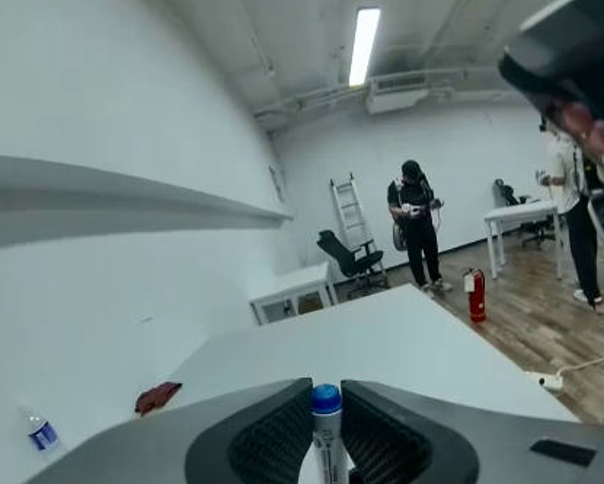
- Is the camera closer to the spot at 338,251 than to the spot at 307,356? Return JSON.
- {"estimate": false}
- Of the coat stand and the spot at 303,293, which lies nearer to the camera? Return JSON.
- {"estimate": null}
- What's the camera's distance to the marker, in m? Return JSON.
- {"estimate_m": 0.082}
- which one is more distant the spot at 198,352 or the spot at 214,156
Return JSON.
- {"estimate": "spot at 214,156"}
